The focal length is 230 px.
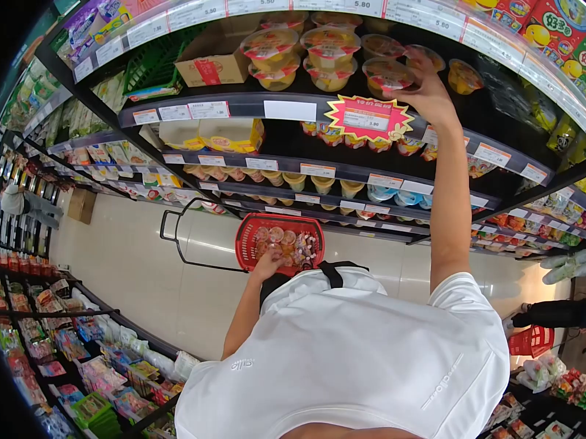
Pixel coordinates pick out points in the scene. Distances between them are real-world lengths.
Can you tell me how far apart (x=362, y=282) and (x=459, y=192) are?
0.292 meters

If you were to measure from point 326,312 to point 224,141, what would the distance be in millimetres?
465

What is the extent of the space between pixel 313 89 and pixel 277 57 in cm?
9.8

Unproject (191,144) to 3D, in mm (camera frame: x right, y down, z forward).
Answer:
(-304, -217, 591)

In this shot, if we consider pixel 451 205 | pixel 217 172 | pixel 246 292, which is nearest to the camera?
pixel 451 205

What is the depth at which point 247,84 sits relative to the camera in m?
0.383

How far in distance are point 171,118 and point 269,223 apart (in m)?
0.895

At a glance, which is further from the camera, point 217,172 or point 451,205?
point 217,172

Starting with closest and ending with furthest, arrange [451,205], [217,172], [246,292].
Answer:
[451,205], [246,292], [217,172]

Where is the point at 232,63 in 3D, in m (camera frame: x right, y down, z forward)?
(-0.120, -0.282, 0.327)

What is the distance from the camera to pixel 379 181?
1.879 ft

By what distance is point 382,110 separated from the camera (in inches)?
12.75

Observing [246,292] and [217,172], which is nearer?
[246,292]

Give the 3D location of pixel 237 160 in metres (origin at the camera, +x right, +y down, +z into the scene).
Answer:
(-0.163, -0.169, 0.627)

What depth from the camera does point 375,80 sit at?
0.283 m

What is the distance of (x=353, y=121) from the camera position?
1.171 feet

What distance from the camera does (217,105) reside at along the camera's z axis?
1.249ft

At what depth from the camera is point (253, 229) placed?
1303 mm

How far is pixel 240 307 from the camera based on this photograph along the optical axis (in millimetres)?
536

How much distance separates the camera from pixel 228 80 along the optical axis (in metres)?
0.374

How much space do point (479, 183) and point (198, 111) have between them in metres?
0.773

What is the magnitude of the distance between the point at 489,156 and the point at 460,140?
14.4 cm
